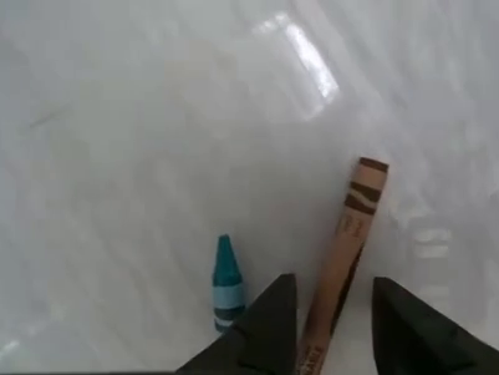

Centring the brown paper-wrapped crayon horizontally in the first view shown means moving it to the left.
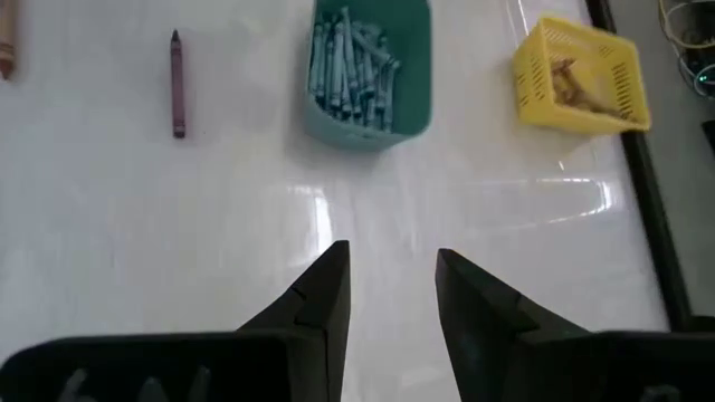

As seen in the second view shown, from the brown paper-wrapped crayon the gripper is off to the right.
